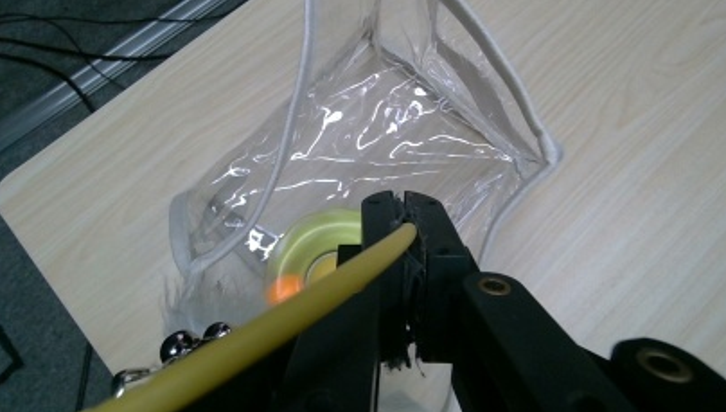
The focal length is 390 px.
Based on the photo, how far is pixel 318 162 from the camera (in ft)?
1.23

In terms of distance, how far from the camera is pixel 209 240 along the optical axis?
1.167ft

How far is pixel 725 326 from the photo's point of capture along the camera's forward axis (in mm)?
341

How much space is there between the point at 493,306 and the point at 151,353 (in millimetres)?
355

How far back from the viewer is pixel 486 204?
36.5 centimetres

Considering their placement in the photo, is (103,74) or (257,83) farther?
(103,74)

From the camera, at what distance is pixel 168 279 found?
0.35 metres

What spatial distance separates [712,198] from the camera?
368mm

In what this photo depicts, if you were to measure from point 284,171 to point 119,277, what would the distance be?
6.93 inches

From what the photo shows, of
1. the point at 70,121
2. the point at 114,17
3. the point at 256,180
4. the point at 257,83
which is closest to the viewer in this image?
the point at 256,180

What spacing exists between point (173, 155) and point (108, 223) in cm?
8.6

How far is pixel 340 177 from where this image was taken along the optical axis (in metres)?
0.37

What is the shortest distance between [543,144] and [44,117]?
1.33 metres

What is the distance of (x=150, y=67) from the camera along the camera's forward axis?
110.7 cm

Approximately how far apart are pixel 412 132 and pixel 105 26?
119.3cm

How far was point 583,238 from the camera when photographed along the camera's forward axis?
35.8cm

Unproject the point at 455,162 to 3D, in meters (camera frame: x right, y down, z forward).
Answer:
(0.089, -0.041, 0.374)

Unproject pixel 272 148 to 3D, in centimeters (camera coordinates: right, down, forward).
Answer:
(-8.7, -5.5, 37.6)

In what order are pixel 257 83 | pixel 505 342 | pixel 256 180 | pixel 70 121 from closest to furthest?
pixel 505 342, pixel 256 180, pixel 257 83, pixel 70 121

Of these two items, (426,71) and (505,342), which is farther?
(426,71)

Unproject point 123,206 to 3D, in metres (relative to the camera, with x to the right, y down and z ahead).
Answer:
(-0.225, 0.000, 0.365)

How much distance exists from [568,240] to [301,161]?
26.0 centimetres

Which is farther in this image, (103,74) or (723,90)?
(103,74)
